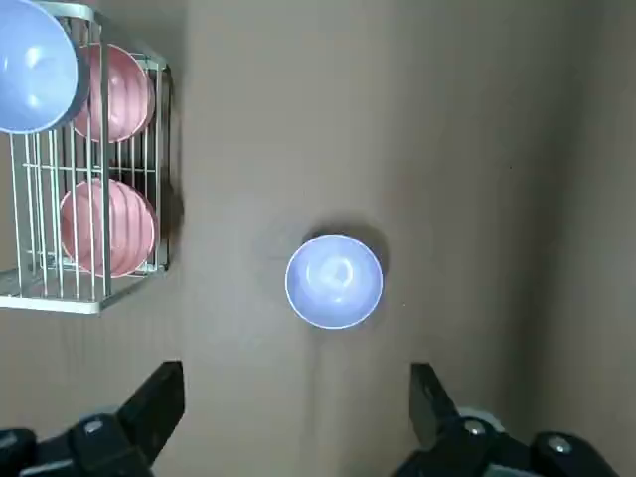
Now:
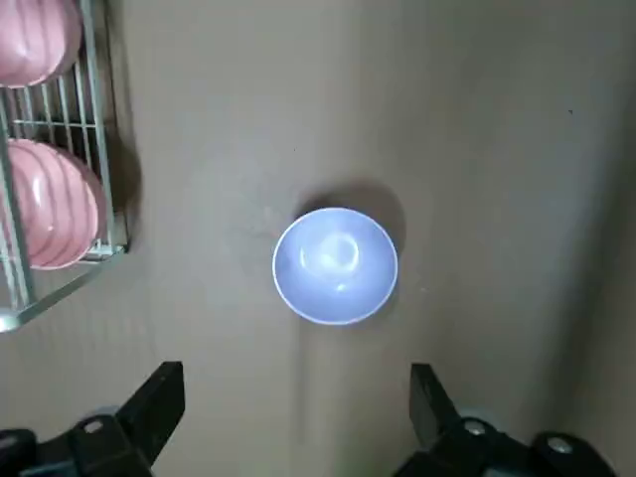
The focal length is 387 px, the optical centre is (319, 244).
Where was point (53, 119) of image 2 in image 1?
[122, 166]
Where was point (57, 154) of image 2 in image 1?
[128, 190]
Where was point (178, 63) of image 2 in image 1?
[219, 127]
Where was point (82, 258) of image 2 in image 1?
[133, 273]
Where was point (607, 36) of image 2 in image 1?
[531, 115]
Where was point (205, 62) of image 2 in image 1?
[239, 127]
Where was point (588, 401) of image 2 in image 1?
[548, 406]
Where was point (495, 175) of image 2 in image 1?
[457, 213]
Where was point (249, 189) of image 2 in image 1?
[268, 221]
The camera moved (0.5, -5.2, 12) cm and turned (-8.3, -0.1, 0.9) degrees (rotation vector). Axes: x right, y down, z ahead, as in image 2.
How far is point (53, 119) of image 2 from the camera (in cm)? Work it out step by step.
In image 1: (122, 166)
Lens distortion: small
With the camera's turn undone = (122, 166) rotated by (8.3, 0.1, -0.9) degrees = (113, 109)
Parallax in x = 113 - 53 = 60 px
Pixels from centre = 113 - 319 = -206 px
Depth = (focal length * move right - pixels from centre * move ahead) / parallax = (387 * 0.5 - (-206) * 12) / 60 = (193.5 - (-2472)) / 60 = 2665.5 / 60 = 44.4 cm
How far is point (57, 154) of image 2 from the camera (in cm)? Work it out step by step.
In image 1: (128, 190)
Lens distortion: small
With the camera's turn undone = (128, 190) rotated by (8.3, 0.1, -0.9) degrees = (122, 134)
Parallax in x = 122 - 57 = 65 px
Pixels from centre = 122 - 319 = -197 px
Depth = (focal length * move right - pixels from centre * move ahead) / parallax = (387 * 0.5 - (-197) * 12) / 65 = (193.5 - (-2364)) / 65 = 2557.5 / 65 = 39.3 cm
